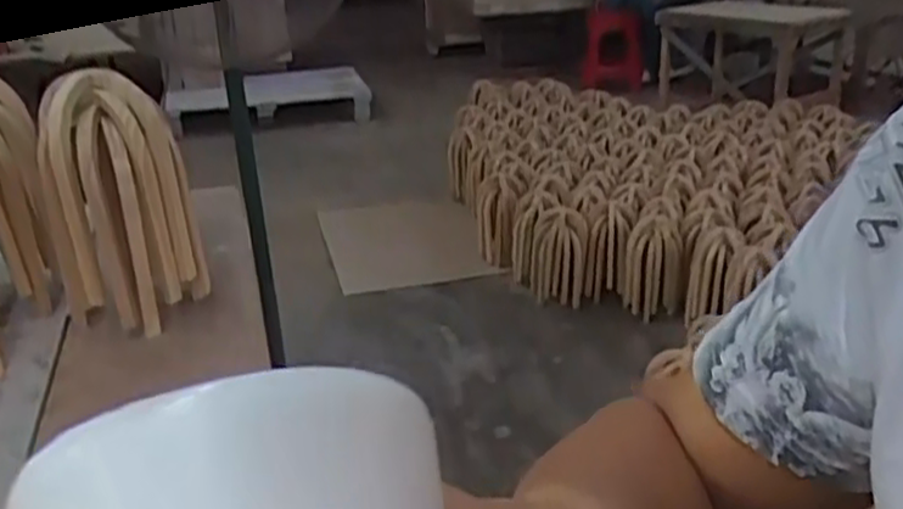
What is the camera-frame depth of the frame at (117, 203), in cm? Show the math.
Edge pixels: (88, 67), (150, 336)
Real span parallel to the image plane: about 32.5 cm
Span in pixels = sqrt((150 - 88)^2 + (336 - 67)^2) = 276 px
Focal length: about 860 px
Distance = focal length * real span / span in pixels = 860 * 32.5 / 276 = 101.3 cm
